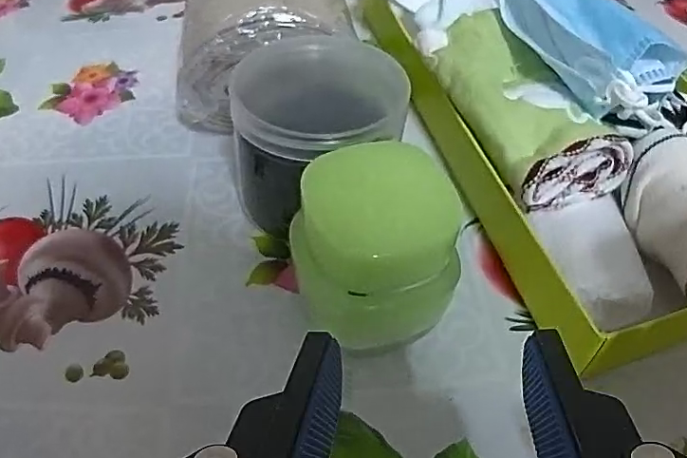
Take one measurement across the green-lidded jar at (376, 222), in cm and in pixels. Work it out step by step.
True size ≈ 7.0 cm
Edges: (376, 143), (376, 350)
Size in pixels = 350 − 143 = 207 px
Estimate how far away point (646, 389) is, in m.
0.210
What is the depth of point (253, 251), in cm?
23.2
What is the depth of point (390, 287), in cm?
17.5
